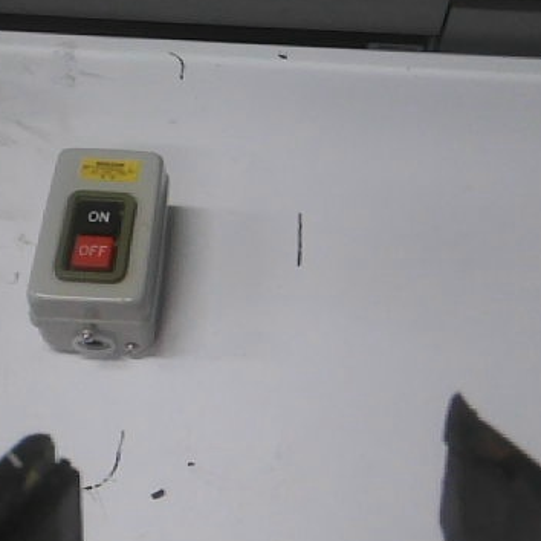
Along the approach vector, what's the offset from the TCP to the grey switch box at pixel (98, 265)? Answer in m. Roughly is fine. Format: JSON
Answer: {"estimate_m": 0.23}
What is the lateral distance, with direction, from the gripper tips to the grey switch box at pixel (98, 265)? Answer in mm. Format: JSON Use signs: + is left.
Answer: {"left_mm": 71}
